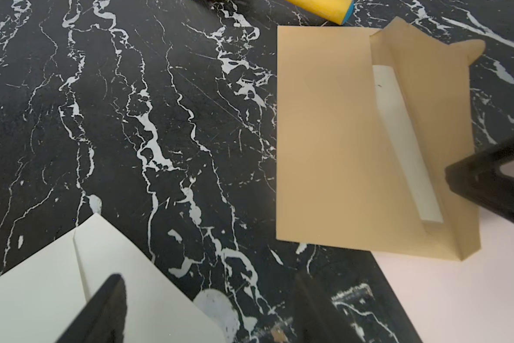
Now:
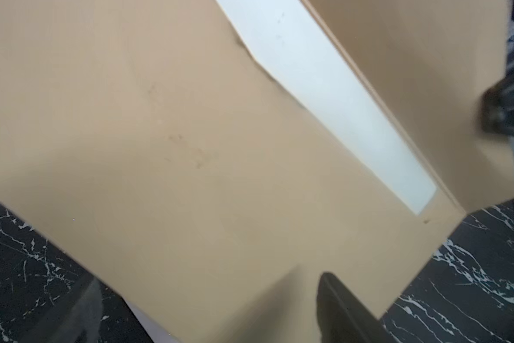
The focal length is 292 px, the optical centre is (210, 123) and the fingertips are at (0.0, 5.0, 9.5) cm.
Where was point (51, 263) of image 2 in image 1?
[265, 140]
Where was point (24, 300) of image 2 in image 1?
[241, 168]
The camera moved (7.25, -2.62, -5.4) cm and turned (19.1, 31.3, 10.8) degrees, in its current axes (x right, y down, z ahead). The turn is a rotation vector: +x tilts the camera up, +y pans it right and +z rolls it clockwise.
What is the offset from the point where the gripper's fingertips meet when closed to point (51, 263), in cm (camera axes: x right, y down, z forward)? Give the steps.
Match in image 1: (265, 140)
Lens distortion: small
With the camera's turn undone = (265, 140) rotated by (-19.1, -31.3, -10.8) degrees = (110, 253)
Disparity in x = 110 - 51 = 59 px
Pixels from centre = 110 - 210 = -100 px
Depth = (focal length * move right - pixels from centre * move ahead) / disparity = (292 * 7.25 - (-100) * (-5.4)) / 59 = (2117 - 540) / 59 = 1577 / 59 = 26.7 cm
Right of the camera ≈ -14.5 cm
Down from the camera ≈ 12.0 cm
Offset = (right, down, depth) - fingertips = (-14.5, 12.0, 26.7) - (0.0, 5.0, 9.5) = (-14.5, 7.0, 17.2) cm
Would the fingertips close on that exact spot? no
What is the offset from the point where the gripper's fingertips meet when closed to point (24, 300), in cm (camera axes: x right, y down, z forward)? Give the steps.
Match in image 1: (241, 168)
Lens distortion: small
With the camera's turn undone = (241, 168) rotated by (-19.1, -31.3, -10.8) degrees = (86, 299)
Disparity in x = 86 - 24 = 62 px
Pixels from centre = 86 - 210 = -124 px
Depth = (focal length * move right - pixels from centre * move ahead) / disparity = (292 * 7.25 - (-124) * (-5.4)) / 62 = (2117 - 669.6) / 62 = 1447.4 / 62 = 23.3 cm
Right of the camera ≈ -14.9 cm
Down from the camera ≈ 13.2 cm
Offset = (right, down, depth) - fingertips = (-14.9, 13.2, 23.3) - (0.0, 5.0, 9.5) = (-14.9, 8.2, 13.8) cm
Would the fingertips close on that exact spot? no
